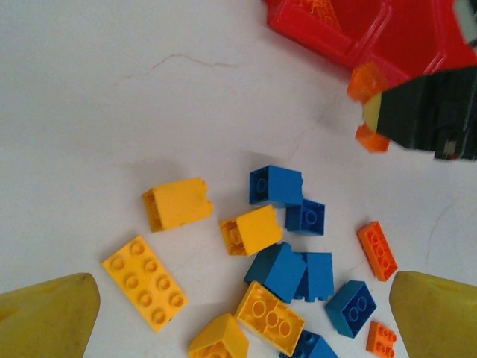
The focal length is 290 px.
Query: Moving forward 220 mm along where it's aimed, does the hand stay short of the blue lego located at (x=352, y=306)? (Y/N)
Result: N
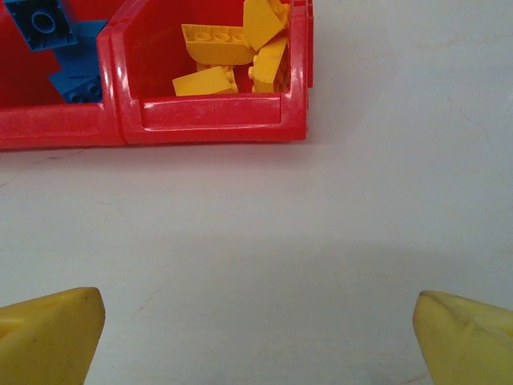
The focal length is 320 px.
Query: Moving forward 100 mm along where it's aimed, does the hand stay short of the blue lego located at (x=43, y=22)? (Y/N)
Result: Y
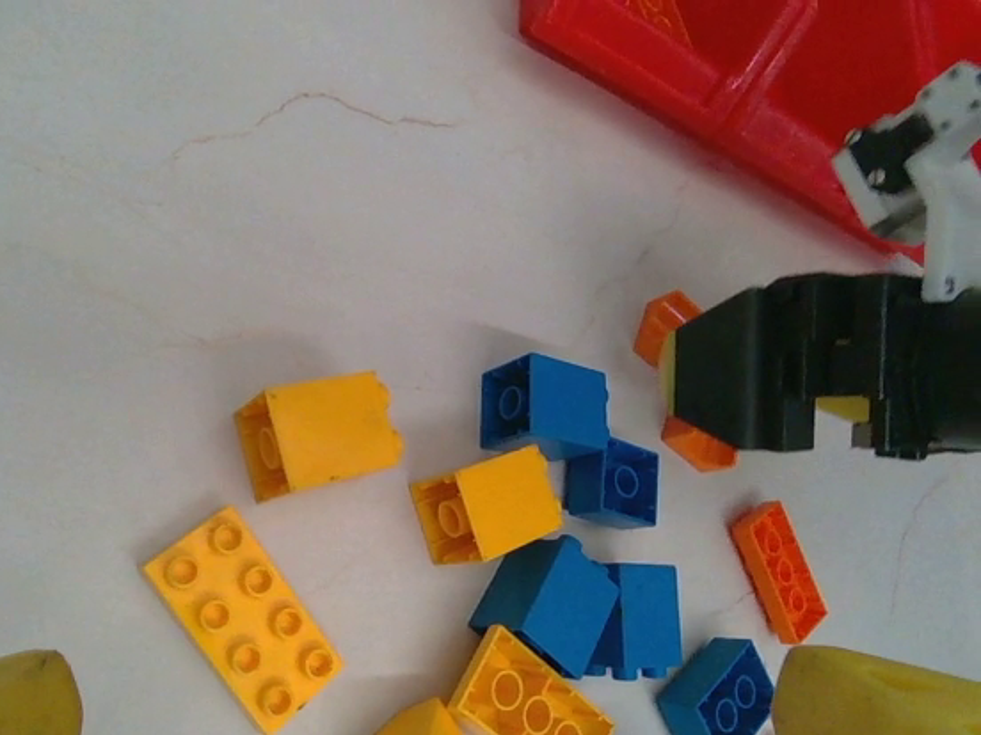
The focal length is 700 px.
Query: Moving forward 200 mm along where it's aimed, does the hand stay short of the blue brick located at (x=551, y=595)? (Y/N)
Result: N
